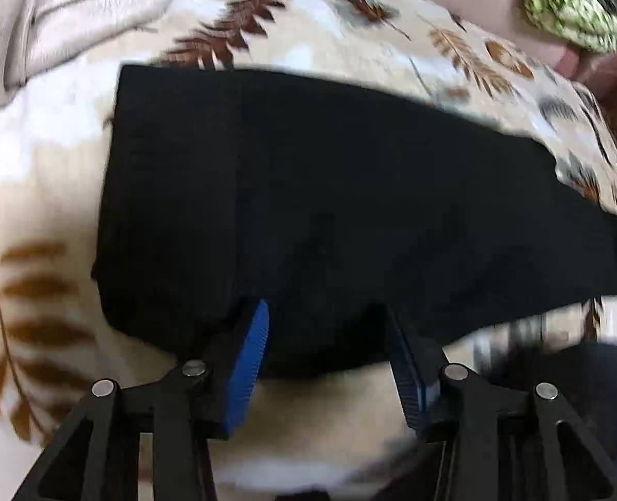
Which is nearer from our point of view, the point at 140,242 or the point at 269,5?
the point at 140,242

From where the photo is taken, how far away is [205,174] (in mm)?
127

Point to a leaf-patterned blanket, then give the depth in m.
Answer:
[343,25], 0.237 m

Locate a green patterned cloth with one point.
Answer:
(581, 10)

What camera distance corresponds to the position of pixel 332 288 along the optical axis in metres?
0.129

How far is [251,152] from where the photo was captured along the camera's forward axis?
13.7 cm

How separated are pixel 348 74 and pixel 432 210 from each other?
12.8 centimetres

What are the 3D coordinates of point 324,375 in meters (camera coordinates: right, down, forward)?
(0.006, 0.055, 0.133)

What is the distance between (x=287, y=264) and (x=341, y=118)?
0.083 metres

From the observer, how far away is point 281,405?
124 mm

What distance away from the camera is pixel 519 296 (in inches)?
6.33

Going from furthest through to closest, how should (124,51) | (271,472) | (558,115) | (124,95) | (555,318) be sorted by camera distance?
(558,115) → (555,318) → (124,51) → (124,95) → (271,472)

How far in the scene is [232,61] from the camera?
180mm

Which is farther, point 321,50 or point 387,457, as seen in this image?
point 321,50

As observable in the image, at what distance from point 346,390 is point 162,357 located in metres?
0.080

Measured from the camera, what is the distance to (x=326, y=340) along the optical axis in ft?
0.419

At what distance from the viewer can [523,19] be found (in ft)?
1.452

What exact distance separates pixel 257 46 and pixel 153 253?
6.46 inches

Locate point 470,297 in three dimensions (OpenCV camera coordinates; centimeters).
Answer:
(8.3, 2.6, 14.9)
